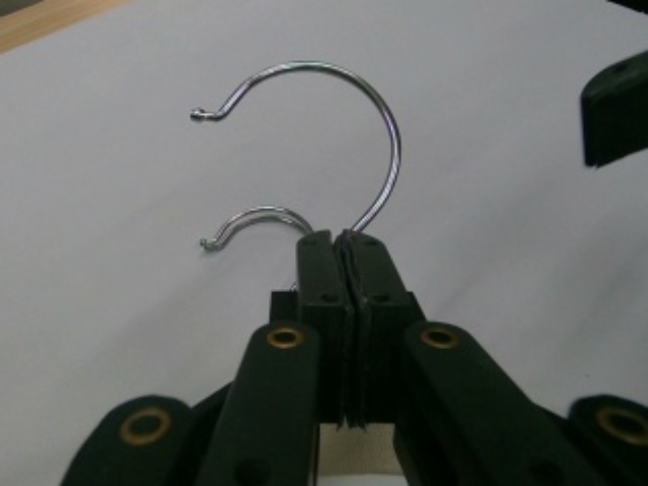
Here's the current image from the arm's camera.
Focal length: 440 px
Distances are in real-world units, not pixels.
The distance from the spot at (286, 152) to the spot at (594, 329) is 7 inches.
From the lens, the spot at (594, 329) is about 7 inches away.
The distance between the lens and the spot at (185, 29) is 12 inches.
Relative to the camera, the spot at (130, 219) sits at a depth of 8 inches.
